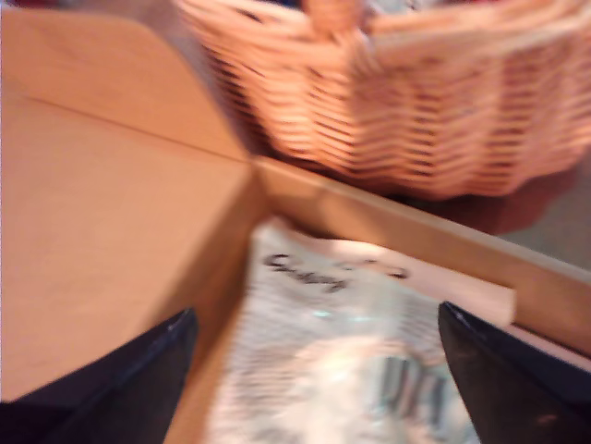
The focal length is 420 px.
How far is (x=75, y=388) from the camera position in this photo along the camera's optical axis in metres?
0.084

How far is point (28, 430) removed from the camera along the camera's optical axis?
0.065 m

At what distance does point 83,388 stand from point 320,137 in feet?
0.421

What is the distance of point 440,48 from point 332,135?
2.14 inches

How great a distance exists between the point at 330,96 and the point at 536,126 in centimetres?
8.5

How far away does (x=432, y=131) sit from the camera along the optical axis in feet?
0.547

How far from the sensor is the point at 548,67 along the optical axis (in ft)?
0.475

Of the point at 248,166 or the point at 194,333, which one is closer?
the point at 194,333

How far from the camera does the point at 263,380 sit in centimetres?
16.1

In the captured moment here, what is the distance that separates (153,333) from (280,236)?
0.092 meters

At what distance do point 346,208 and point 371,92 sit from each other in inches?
2.07

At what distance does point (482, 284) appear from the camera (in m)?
0.180

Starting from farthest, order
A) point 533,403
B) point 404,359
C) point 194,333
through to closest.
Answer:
point 404,359 > point 194,333 > point 533,403

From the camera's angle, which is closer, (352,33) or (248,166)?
(352,33)

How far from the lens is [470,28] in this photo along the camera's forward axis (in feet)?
0.425

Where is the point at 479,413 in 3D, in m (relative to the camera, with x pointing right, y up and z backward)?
(0.046, -0.048, -0.108)

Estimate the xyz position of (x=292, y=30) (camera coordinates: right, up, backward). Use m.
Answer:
(-0.003, 0.065, -0.139)

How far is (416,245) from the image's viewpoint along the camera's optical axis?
0.182 meters

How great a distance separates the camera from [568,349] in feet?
0.604

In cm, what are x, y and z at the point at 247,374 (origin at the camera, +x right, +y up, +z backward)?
(-2.1, -5.7, -16.2)

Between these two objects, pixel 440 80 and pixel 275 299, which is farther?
pixel 275 299

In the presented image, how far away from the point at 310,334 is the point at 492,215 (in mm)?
117

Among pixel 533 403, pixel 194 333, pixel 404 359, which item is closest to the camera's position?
pixel 533 403
